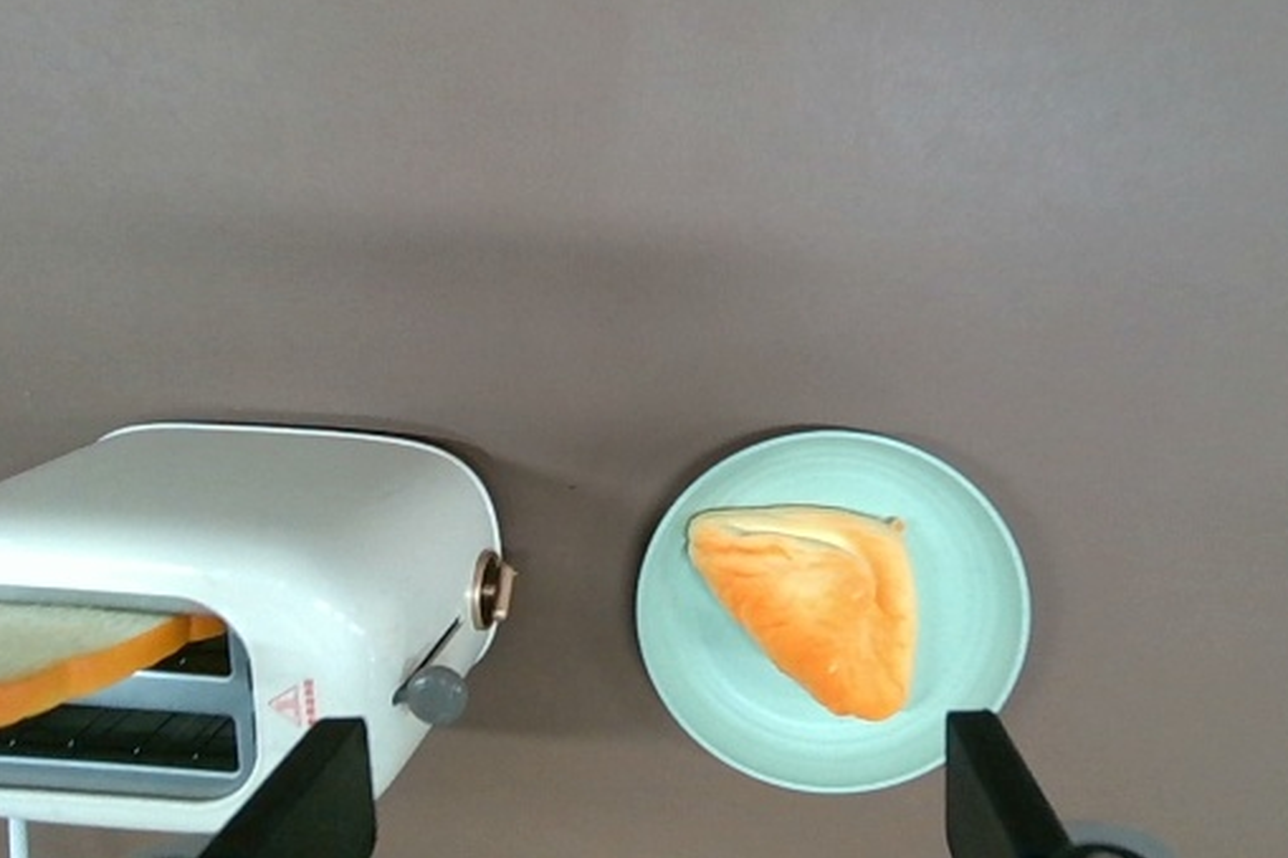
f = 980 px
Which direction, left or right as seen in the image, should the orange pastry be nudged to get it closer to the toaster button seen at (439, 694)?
Left
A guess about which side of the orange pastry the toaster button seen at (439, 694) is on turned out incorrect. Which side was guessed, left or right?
Right
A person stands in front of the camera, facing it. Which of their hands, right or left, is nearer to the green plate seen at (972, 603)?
Left
